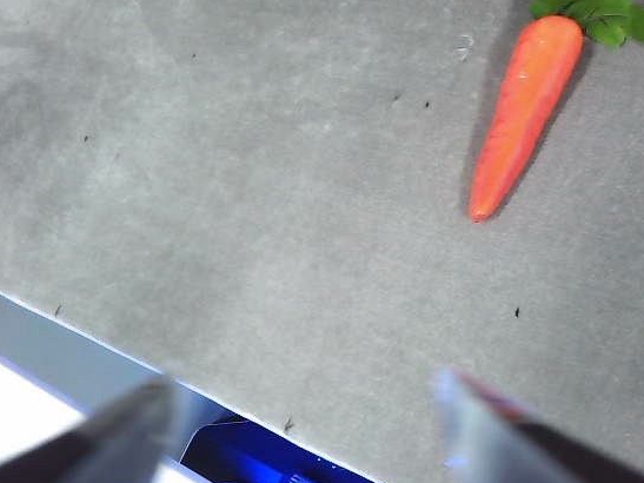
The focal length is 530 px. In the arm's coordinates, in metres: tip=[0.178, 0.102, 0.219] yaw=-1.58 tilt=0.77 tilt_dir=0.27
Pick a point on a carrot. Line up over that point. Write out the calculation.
Carrot: pixel (550, 44)
Spot straight below the gripper: (399, 441)
Gap right in the picture ≈ 0.112 m
Gap up in the picture ≈ 0.240 m
Picture right, in the arm's axes = (cos(yaw), sin(yaw)) = (cos(-1.58), sin(-1.58)) = (-0.009, -1.000)
Picture up, in the arm's axes = (-sin(yaw), cos(yaw)) = (1.000, -0.009)
Move = gap right · picture right + gap up · picture up = 0.112 · (-0.009, -1.000) + 0.240 · (1.000, -0.009) = (0.239, -0.114) m
Goal = tip + move = (0.178, 0.102) + (0.239, -0.114) = (0.417, -0.012) m
Distance to move = √(0.239² + (-0.114)²) = 0.265 m
Lined up already (within 0.02 m)? 0.265 ≥ 0.02, so no
